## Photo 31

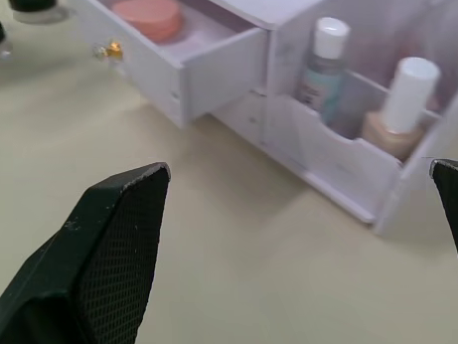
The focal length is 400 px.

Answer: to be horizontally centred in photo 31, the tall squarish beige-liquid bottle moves left.
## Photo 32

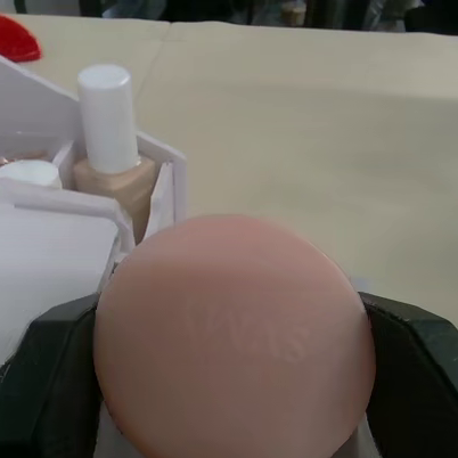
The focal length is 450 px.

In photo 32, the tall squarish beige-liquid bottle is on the left.
